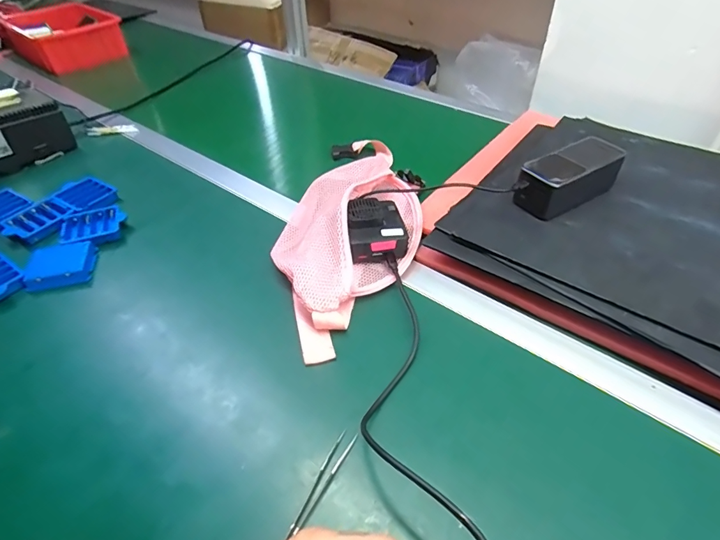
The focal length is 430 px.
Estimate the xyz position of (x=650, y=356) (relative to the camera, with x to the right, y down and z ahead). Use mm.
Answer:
(263, 78, 389)

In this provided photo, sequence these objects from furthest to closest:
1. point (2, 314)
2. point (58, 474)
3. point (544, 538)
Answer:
point (2, 314) → point (58, 474) → point (544, 538)

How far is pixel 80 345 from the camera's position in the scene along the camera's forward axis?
430 millimetres

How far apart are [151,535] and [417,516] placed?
194 mm

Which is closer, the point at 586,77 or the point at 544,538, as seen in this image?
the point at 544,538

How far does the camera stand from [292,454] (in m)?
0.353

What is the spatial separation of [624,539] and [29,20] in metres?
1.482

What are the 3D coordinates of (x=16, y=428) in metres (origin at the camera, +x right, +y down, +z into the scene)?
(-0.296, 0.136, 0.369)

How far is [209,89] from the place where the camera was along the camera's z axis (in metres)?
1.026

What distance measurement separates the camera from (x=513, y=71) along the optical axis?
3.998ft

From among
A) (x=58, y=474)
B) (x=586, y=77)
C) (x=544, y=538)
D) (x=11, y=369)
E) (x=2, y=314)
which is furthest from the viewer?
(x=586, y=77)

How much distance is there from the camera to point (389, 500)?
1.077ft

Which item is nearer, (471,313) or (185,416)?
(185,416)

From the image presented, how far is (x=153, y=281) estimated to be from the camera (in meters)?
0.497

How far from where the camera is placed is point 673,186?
20.81 inches

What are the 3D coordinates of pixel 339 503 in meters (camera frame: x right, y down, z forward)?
(-0.015, 0.177, 0.325)

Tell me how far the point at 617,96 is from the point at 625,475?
2.844ft

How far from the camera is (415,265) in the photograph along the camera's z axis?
0.502 metres

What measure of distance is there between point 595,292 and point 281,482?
33.4 cm

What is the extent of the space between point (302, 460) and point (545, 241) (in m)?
0.334

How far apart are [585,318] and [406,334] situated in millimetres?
174

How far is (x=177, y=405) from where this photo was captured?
386 millimetres

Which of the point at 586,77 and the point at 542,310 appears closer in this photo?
the point at 542,310
